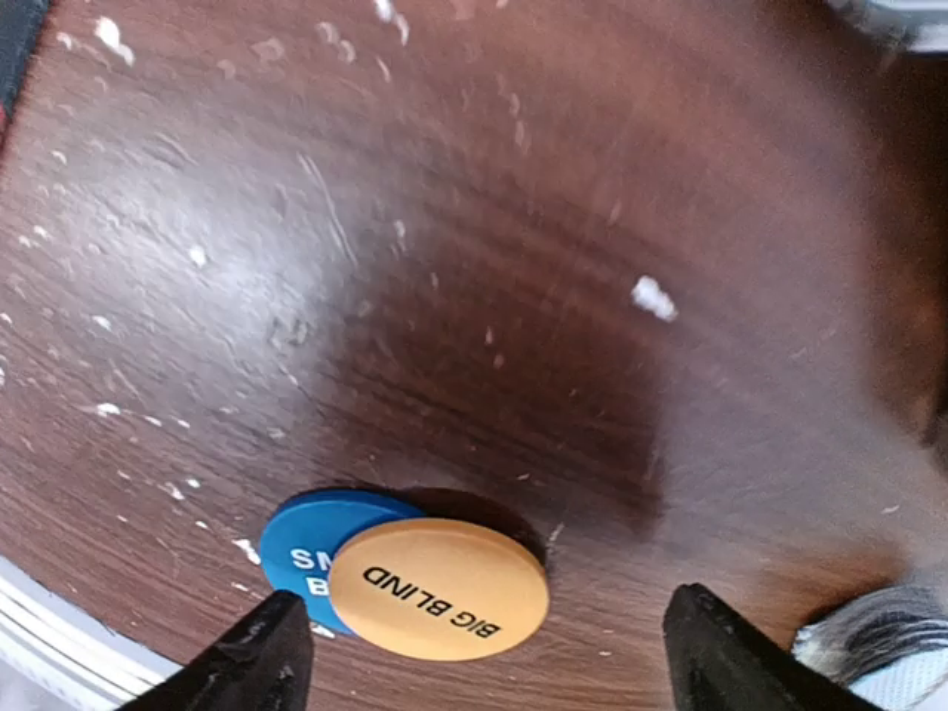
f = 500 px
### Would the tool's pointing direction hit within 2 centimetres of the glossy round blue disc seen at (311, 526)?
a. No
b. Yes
a

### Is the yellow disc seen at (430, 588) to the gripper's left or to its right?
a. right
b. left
b

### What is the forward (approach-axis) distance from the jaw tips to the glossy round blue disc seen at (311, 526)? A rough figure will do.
1 centimetre

